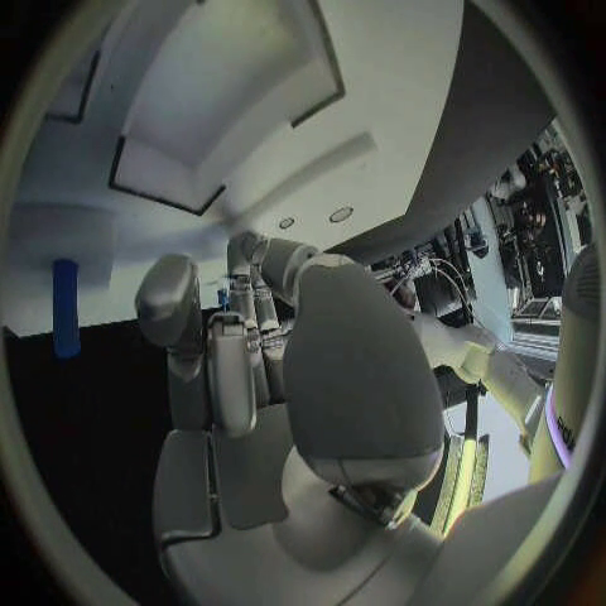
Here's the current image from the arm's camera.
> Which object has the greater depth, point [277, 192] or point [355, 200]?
point [355, 200]
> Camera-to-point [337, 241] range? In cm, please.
22.5
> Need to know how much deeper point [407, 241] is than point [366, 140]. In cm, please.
33.8
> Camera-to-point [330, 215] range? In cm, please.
13.6
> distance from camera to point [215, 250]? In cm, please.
13.0
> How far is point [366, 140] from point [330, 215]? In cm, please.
6.5
